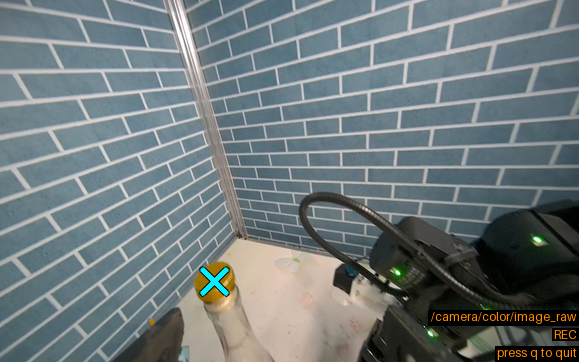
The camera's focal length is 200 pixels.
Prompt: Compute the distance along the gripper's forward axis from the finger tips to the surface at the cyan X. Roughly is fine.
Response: 4 cm

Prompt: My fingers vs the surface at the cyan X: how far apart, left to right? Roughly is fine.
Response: left: 5 cm

